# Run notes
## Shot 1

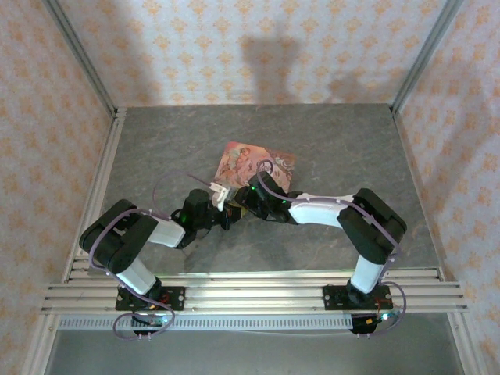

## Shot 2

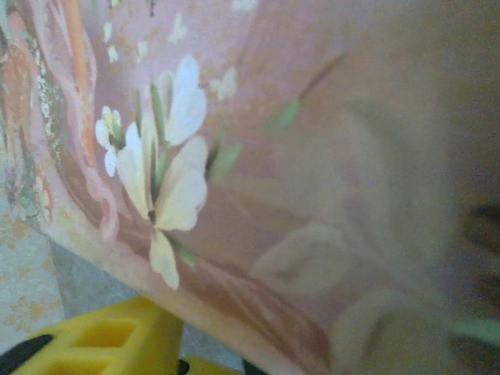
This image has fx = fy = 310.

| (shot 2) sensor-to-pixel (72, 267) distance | 15 inches |
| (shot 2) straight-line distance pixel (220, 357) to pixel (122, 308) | 5 inches |
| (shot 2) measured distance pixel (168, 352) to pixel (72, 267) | 15 inches |
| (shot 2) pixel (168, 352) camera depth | 3 inches |
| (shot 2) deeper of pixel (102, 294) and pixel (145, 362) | pixel (102, 294) |
